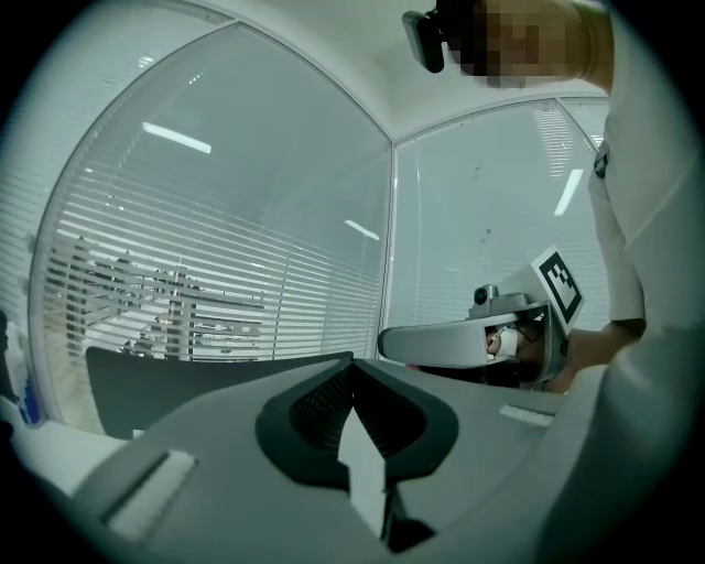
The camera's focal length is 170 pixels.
> From where this photo was taken, how far away is point (314, 371)?
9.0 cm.
> How do point (423, 161) and point (306, 326) compare, which is closer to the camera?
Point (306, 326).
> What's the straight distance from point (327, 185) over to point (306, 326)?
52.8 cm.
> What depth would a depth sensor at the camera report for point (327, 185)?
58.7 cm.
> how far away is point (327, 193) from the camera in this shot
59.0 cm.
> Report the depth value at point (441, 252).
70.3 cm.
> i need the depth for point (373, 145)
81.4 cm.
